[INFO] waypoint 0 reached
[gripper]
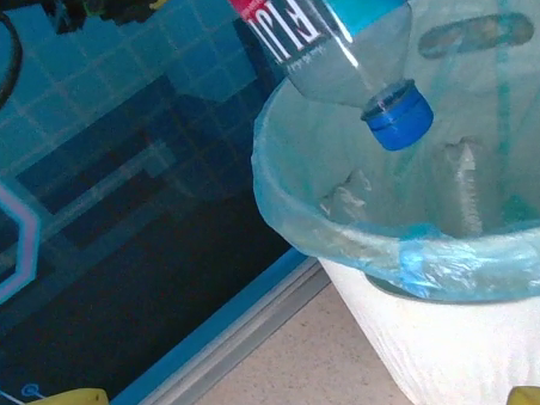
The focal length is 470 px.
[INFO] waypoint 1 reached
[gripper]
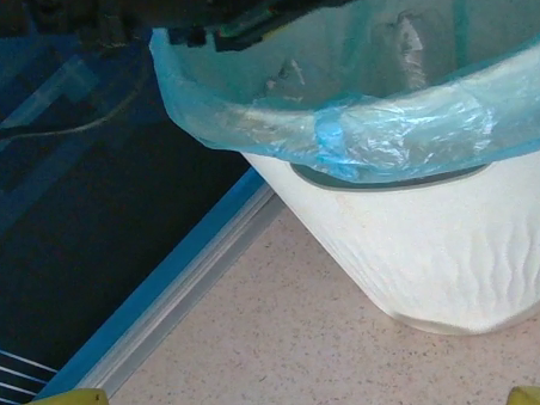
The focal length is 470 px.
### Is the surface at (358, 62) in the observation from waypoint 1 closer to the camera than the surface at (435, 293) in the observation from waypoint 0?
no

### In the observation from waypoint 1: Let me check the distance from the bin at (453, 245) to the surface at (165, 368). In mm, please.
372 mm

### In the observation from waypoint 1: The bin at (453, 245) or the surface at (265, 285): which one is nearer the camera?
the bin at (453, 245)

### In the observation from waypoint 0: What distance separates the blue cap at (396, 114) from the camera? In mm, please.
225 mm

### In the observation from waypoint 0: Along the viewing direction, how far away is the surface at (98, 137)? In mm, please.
475 mm

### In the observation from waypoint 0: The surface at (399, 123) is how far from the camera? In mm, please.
227 mm

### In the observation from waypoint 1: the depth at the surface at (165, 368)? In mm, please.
504 mm

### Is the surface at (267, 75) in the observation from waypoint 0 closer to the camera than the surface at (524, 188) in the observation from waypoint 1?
no

